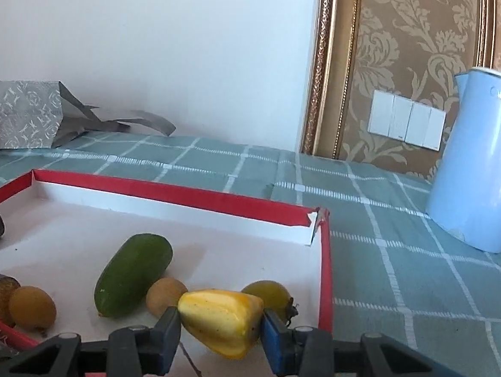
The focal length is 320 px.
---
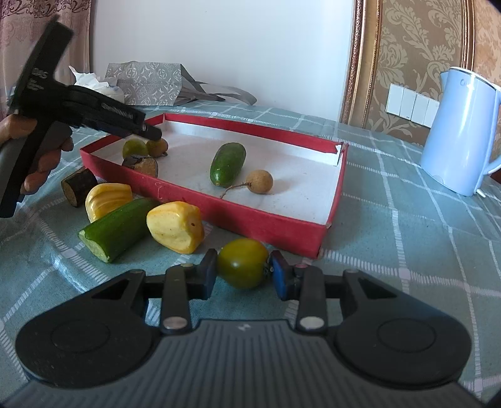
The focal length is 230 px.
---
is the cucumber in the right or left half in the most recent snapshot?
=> left
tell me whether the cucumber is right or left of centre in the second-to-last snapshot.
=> left
